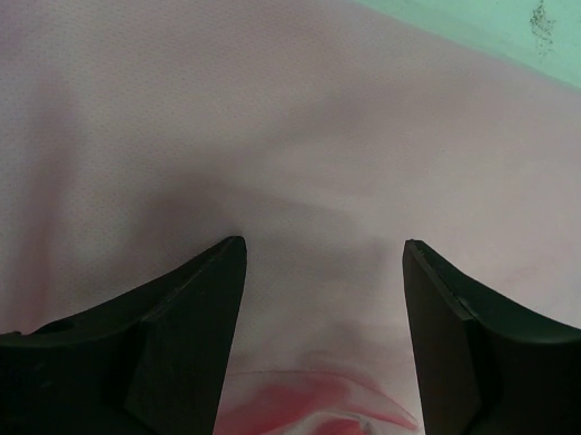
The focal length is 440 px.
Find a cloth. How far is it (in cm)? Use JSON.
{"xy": [187, 97], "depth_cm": 13.0}
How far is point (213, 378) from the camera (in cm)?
11.7
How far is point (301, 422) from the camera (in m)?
0.168
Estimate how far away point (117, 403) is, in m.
0.068
